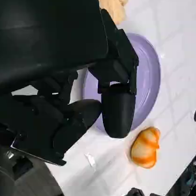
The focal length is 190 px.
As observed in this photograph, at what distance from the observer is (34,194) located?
1150mm

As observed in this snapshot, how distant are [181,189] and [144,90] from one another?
1.19 m

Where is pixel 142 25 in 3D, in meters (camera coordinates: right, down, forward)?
(0.091, -0.148, 0.377)

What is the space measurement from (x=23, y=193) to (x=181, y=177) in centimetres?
102.4

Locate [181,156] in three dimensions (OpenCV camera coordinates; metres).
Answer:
(0.296, 0.209, 0.633)

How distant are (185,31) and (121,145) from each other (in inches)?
13.28

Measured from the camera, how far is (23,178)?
107.5 centimetres

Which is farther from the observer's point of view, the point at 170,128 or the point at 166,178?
the point at 166,178

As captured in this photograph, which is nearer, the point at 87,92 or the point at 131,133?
the point at 87,92

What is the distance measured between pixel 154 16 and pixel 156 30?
2.9 centimetres

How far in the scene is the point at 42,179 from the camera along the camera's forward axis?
45.44 inches

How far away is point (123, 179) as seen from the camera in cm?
46.2

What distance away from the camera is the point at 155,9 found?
1.270 ft

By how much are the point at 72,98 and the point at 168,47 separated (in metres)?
0.28

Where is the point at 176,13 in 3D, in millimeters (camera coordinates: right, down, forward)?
(184, -202, 429)

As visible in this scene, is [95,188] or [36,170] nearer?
[95,188]

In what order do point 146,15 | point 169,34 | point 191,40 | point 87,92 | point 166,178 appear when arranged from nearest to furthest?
1. point 87,92
2. point 146,15
3. point 169,34
4. point 191,40
5. point 166,178

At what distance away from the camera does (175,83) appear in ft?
1.63

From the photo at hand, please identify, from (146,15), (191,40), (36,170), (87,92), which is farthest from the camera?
(36,170)

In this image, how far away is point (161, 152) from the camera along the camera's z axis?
54.5 cm

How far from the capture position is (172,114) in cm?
52.9

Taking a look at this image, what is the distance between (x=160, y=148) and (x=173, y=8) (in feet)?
1.23

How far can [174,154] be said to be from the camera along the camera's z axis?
0.60m
